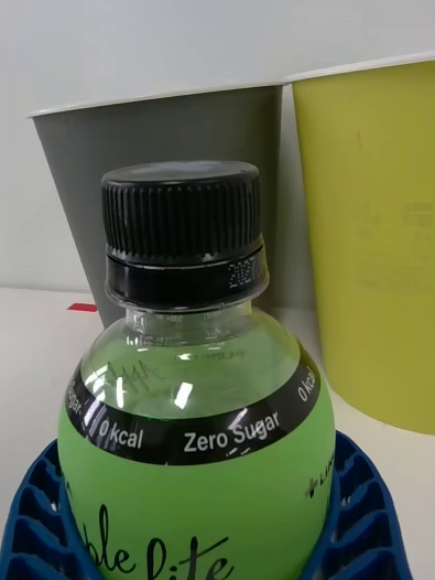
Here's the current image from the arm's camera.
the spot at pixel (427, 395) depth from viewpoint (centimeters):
28.1
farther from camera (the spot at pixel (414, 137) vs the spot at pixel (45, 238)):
spot at pixel (45, 238)
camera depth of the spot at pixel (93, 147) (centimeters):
27.4
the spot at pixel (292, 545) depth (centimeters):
9.3
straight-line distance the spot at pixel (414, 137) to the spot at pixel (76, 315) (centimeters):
42.8
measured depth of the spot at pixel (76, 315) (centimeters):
52.8
